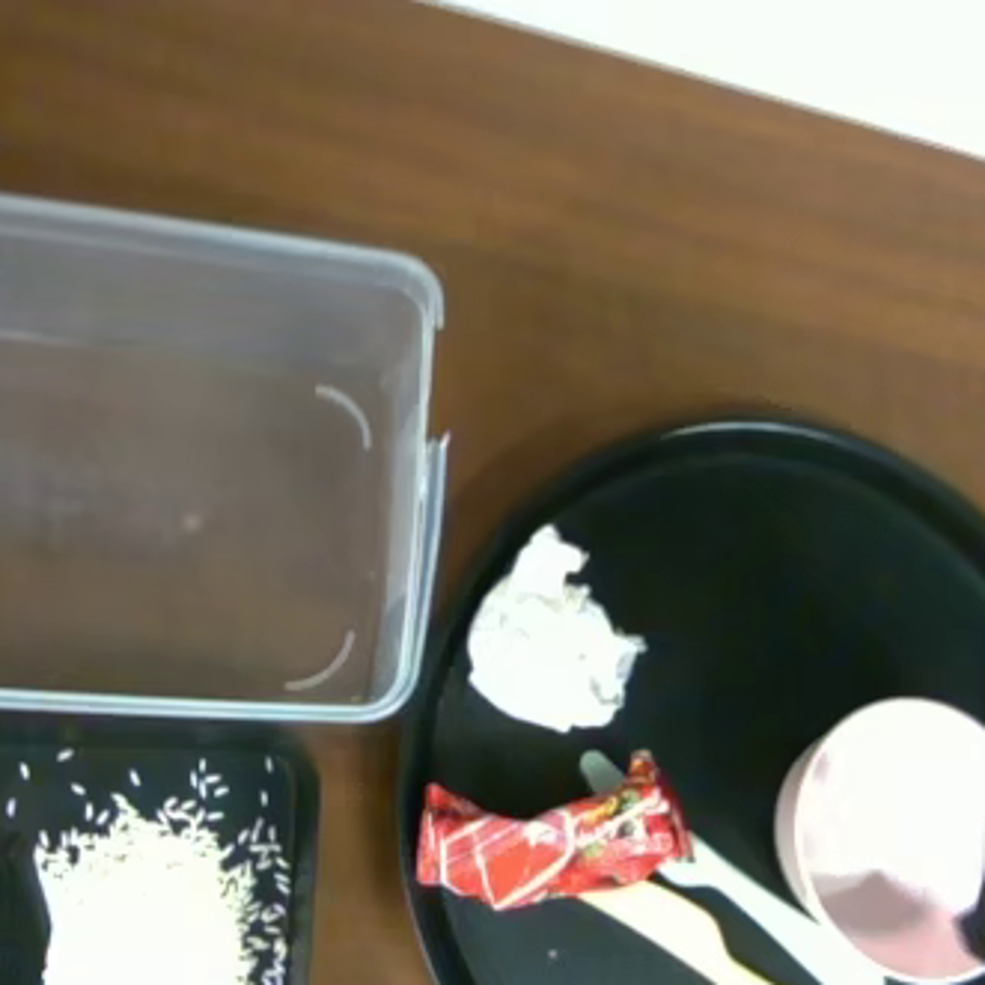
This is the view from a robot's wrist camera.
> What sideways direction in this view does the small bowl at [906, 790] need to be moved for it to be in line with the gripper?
Left
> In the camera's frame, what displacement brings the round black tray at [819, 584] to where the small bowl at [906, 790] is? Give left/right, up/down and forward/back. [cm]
Right: 3.3 cm / down: 9.8 cm / back: 3.2 cm
